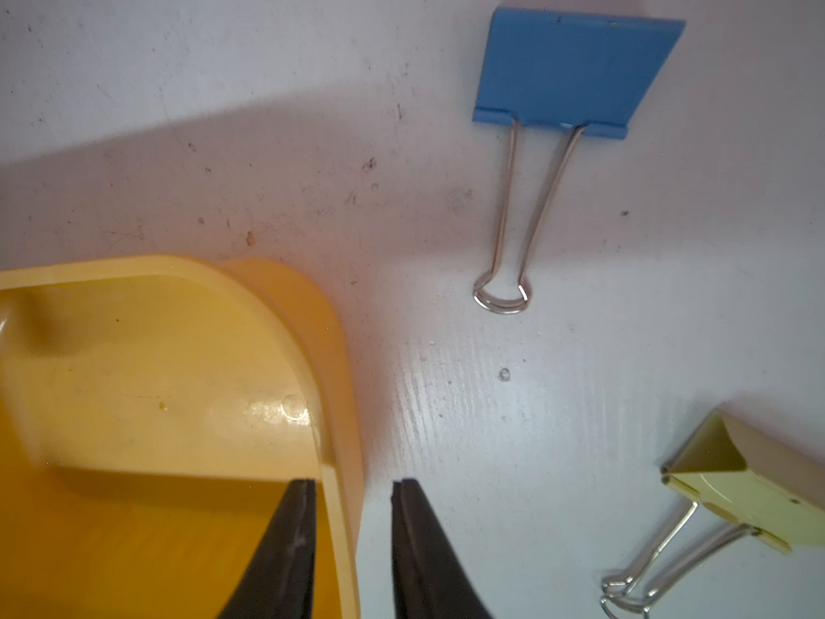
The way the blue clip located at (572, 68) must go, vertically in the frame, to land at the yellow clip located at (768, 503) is down.
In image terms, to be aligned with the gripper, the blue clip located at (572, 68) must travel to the left.
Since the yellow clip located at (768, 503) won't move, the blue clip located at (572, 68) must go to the right in the image to meet it.
